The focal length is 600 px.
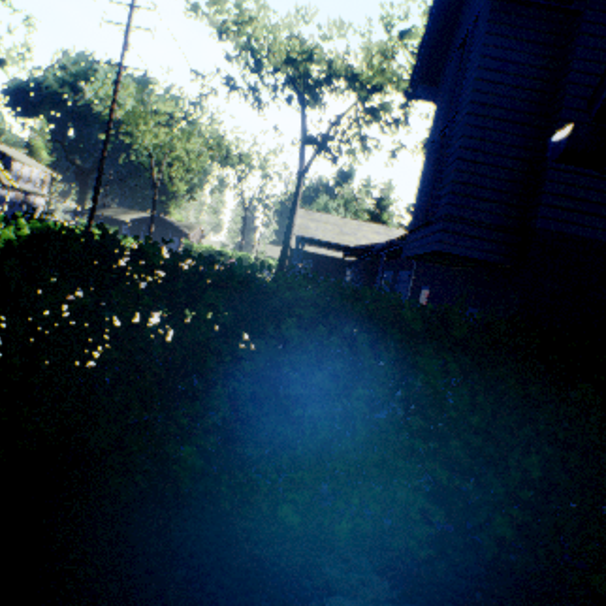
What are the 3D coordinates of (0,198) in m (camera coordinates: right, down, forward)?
(-37.06, -12.85, 73.21)

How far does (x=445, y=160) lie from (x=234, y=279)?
20.2ft

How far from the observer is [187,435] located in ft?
16.4

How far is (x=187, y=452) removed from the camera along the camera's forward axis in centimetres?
493

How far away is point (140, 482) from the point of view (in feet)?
16.2

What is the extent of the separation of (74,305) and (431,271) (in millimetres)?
11595

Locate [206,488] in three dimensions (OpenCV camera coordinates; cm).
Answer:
(-86, 162, 530)

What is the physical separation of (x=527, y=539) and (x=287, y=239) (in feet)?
95.7

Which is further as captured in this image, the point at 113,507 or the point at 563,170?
the point at 563,170

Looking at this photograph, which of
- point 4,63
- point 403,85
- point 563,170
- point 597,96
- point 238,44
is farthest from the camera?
point 4,63

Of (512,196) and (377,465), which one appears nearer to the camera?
(377,465)

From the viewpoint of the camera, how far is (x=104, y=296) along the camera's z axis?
556 centimetres

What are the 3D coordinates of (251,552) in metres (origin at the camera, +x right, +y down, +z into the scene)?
(-0.41, 1.97, 4.78)

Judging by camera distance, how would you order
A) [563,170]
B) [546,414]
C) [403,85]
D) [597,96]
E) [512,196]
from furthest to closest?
[403,85]
[512,196]
[563,170]
[546,414]
[597,96]

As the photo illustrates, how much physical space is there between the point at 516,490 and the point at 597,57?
20.5 ft

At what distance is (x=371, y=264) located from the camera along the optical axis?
132 ft

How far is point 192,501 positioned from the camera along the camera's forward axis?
5.44m

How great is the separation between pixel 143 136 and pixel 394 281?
6495cm

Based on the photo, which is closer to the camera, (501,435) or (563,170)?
(501,435)

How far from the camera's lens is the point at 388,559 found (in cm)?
524

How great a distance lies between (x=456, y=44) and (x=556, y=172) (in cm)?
450

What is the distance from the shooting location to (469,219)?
878 cm

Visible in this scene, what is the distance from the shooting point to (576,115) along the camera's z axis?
8138 millimetres
